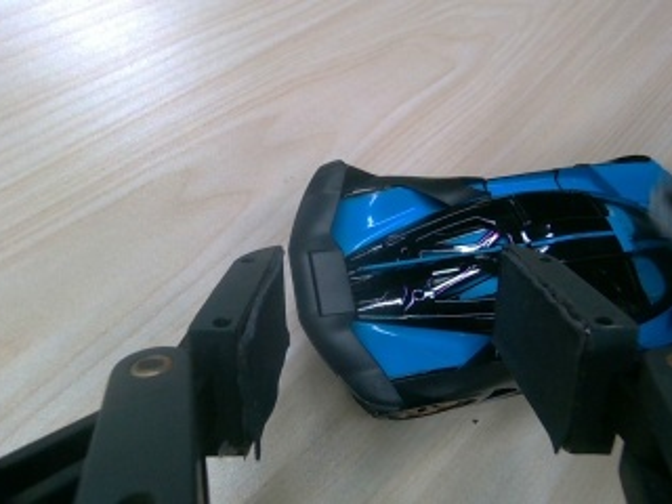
the car at (408, 305) z distance from camera - 117 mm
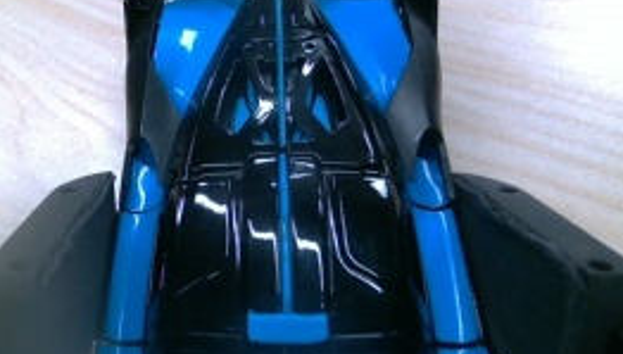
the car at (284, 224) z distance from camera - 76 mm
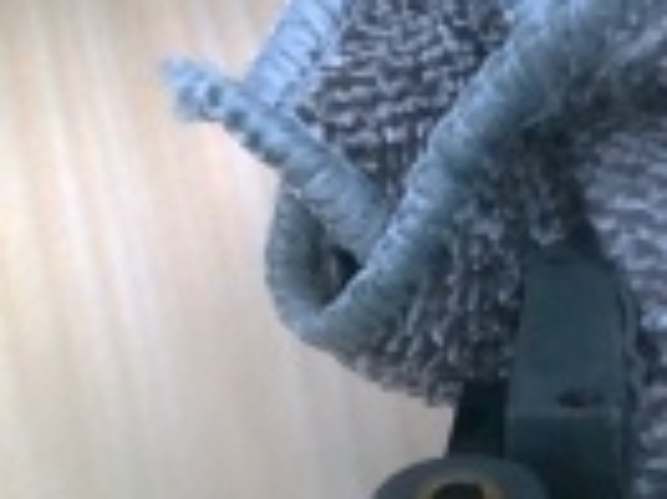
the spot at (109, 343) z distance from camera - 173 mm
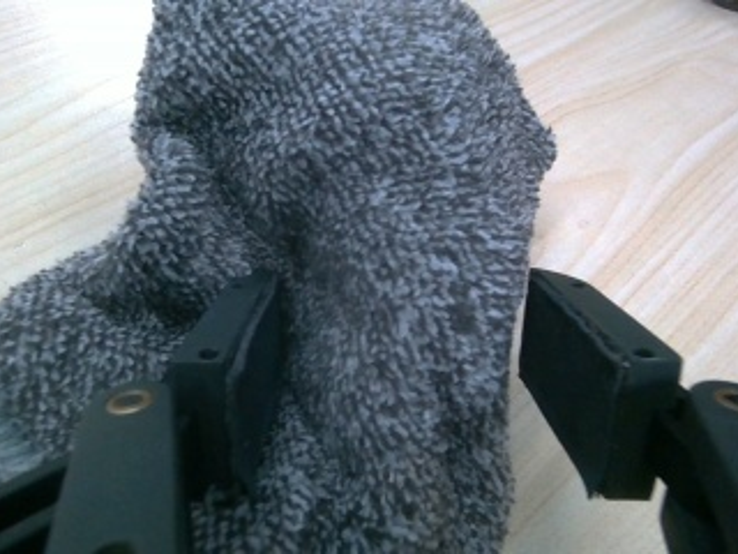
the towel at (363, 231) z distance from camera - 84 mm
